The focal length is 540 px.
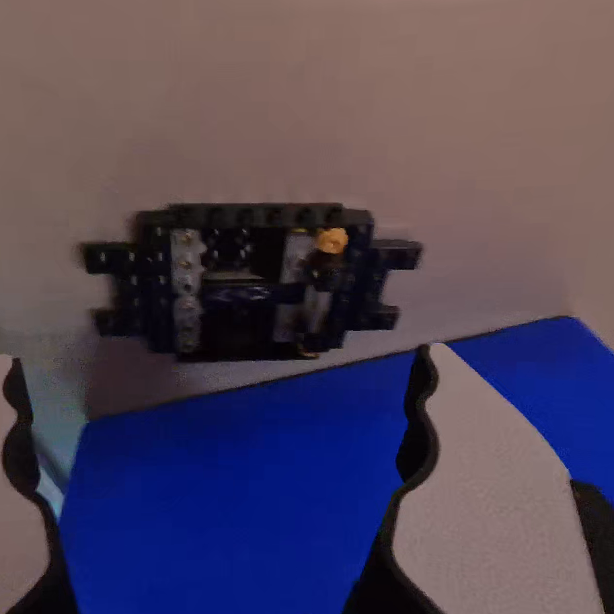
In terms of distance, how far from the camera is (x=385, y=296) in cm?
18.7

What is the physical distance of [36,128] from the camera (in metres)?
0.130

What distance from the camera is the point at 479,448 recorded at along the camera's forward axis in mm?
94

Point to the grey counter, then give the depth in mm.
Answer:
[279, 55], 133 mm

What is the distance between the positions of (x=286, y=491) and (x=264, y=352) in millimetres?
47

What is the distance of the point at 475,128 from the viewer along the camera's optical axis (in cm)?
15.5

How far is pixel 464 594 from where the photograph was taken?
0.067 metres

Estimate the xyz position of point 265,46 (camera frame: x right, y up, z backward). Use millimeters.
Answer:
(-11, 57, -131)

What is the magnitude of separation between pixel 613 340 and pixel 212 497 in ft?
0.529

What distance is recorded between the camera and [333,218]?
0.506 feet

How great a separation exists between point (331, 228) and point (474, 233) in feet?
0.161

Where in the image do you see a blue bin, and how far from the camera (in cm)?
[251,495], 15.9 cm

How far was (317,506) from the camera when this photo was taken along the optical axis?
153mm

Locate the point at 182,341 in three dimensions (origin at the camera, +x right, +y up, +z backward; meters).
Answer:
(-0.041, -0.012, -0.171)

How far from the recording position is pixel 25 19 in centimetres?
11.6
